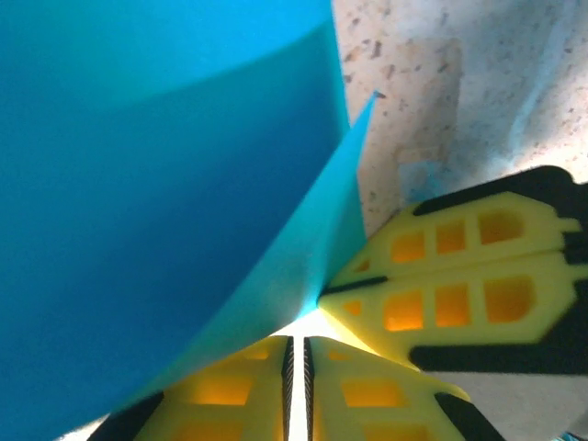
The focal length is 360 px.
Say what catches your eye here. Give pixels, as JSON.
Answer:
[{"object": "curved sheet", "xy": [165, 202]}]

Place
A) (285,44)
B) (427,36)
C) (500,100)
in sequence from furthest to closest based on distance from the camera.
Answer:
(500,100) > (427,36) > (285,44)

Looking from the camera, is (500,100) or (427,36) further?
(500,100)

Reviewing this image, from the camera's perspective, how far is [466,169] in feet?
0.399

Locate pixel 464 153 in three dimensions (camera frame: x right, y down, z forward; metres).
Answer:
(0.055, -0.021, 0.115)

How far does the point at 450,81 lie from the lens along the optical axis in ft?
0.300

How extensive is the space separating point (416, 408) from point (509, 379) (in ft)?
0.075

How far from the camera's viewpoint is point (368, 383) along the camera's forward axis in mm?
69

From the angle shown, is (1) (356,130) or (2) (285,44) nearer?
(2) (285,44)

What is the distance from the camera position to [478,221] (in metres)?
0.091

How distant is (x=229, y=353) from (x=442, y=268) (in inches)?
2.16

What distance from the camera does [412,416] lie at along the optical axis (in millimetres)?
56

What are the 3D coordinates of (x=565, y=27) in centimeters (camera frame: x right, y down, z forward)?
(8.3, -5.9, 10.9)

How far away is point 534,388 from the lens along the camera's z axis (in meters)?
0.066

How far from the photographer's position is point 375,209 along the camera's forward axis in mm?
103

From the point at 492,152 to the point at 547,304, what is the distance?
0.073 m

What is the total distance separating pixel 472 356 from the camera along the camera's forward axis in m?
0.071

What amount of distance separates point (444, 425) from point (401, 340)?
0.102 feet
